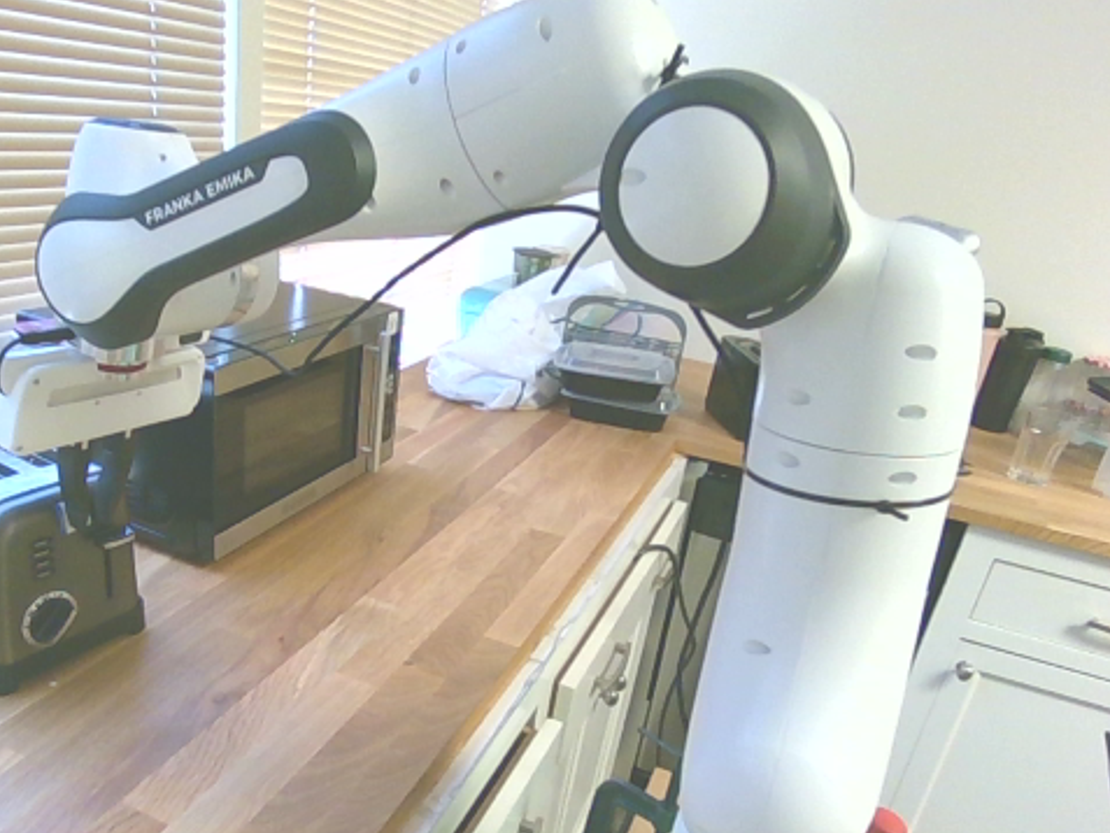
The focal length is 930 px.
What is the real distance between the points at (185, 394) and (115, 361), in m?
0.117
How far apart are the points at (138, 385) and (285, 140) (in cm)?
34.2
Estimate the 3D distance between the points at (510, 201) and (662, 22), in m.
0.118
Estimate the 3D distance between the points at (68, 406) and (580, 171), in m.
0.453
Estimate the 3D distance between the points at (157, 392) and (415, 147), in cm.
39.4
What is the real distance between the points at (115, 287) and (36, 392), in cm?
17.0
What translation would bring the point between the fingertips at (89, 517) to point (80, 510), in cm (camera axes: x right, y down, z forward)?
0.4, -0.6, -3.2
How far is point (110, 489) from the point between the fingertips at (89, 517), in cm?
3.4
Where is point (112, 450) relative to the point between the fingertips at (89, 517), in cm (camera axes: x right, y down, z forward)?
3.0, -6.0, -2.3
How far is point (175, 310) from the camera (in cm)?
62.3
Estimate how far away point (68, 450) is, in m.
0.781
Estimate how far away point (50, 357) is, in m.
0.718
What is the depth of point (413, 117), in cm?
51.8
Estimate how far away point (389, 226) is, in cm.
55.2
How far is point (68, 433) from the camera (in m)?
0.757
